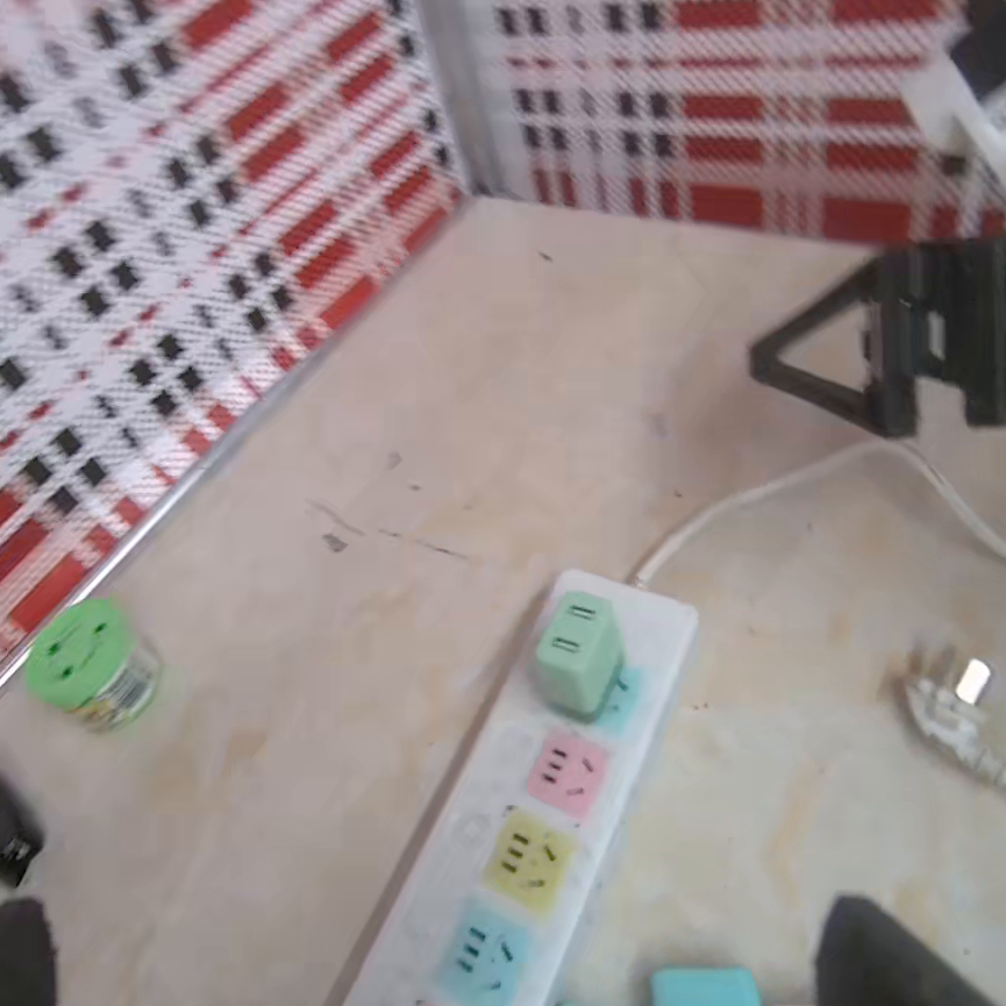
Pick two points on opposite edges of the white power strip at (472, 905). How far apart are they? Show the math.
Actual size ≈ 7.7 cm
Edge pixels: (409, 874), (570, 954)
Apparent size = √((570 − 409)² + (954 − 874)²) = 180 px
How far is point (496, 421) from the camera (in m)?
0.58
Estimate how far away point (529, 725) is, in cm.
39.1
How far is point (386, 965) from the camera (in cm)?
34.4
